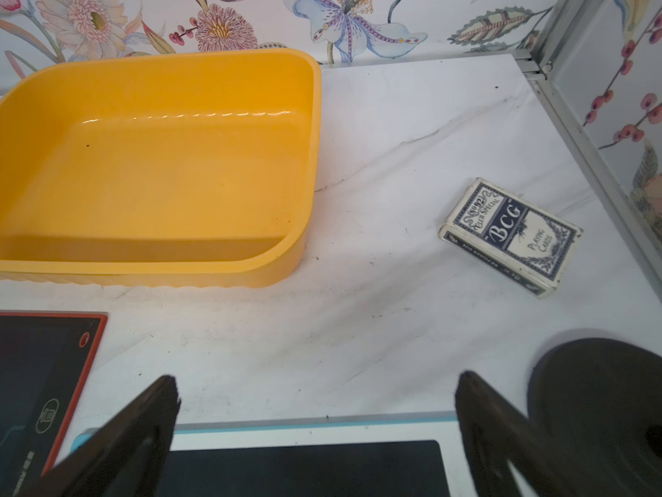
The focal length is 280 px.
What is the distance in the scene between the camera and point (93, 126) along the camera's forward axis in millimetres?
336

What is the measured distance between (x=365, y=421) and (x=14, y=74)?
704mm

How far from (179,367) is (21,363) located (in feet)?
0.441

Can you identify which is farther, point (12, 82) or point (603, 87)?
point (12, 82)

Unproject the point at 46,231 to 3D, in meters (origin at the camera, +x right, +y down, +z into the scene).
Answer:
(-0.298, -0.017, 0.269)

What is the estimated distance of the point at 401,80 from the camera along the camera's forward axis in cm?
37.4

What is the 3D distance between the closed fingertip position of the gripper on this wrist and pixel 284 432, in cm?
12.3

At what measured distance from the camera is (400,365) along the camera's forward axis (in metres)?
0.217

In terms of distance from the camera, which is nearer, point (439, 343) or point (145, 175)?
point (439, 343)

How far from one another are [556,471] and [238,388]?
0.641ft

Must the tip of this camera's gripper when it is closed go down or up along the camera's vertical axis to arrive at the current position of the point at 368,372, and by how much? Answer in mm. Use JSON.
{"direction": "down", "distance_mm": 39}

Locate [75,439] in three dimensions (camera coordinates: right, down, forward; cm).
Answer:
(-18.6, 12.9, 19.3)

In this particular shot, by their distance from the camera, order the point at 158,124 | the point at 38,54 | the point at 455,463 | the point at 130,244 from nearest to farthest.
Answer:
1. the point at 455,463
2. the point at 130,244
3. the point at 158,124
4. the point at 38,54

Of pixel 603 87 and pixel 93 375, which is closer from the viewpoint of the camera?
pixel 93 375

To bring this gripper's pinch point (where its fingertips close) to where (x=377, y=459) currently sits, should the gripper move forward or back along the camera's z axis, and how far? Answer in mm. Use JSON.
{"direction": "forward", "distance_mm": 91}

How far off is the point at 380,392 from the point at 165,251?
0.222 m

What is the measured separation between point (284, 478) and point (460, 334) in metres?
0.157

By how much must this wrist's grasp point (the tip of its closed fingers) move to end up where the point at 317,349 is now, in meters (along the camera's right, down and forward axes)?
(-0.006, 0.026, 0.125)

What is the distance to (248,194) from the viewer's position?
0.931ft

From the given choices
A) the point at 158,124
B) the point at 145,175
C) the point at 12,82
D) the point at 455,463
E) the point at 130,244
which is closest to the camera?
the point at 455,463

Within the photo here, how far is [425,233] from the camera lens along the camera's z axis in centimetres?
26.7

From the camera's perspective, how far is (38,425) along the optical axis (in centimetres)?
19.4

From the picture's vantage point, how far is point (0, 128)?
0.259m

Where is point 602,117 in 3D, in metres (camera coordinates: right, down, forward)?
(0.337, -0.152, 0.366)

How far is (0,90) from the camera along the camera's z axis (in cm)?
43.2

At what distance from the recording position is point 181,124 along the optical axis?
336mm

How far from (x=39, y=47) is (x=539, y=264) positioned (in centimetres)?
70.0
